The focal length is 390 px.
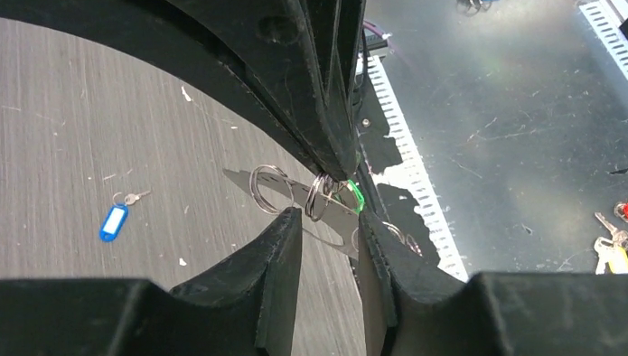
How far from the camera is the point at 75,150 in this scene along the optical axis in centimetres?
53.1

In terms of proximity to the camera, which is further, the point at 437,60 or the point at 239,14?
the point at 437,60

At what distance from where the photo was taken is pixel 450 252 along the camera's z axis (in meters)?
0.462

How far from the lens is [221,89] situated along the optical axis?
0.327ft

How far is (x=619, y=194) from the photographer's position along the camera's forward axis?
47.6cm

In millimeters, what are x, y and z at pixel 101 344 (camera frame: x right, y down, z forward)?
(-17, 13, 33)

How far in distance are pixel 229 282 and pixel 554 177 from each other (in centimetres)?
52.4

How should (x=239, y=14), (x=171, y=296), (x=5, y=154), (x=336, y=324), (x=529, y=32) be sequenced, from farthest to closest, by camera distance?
(x=529, y=32) → (x=5, y=154) → (x=336, y=324) → (x=239, y=14) → (x=171, y=296)

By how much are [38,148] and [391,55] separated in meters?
0.501

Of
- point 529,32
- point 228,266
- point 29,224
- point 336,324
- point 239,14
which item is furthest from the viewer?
point 529,32

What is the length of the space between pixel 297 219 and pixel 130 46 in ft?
0.246

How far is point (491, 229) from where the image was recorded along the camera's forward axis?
1.536ft

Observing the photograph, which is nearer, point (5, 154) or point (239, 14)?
point (239, 14)

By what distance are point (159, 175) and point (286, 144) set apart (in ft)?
1.421

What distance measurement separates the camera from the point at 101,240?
48.6cm

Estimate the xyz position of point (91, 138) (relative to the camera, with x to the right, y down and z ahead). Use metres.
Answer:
(-0.297, -0.053, 0.536)

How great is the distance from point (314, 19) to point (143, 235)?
44.6 centimetres

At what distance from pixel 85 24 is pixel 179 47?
0.017m

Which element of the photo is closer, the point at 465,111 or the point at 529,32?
the point at 465,111

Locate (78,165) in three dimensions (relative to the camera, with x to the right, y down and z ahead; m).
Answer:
(-0.307, -0.016, 0.522)

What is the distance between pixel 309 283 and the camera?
458 mm

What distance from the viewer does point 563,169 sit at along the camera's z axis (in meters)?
0.491

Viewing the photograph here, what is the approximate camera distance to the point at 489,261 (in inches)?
17.93
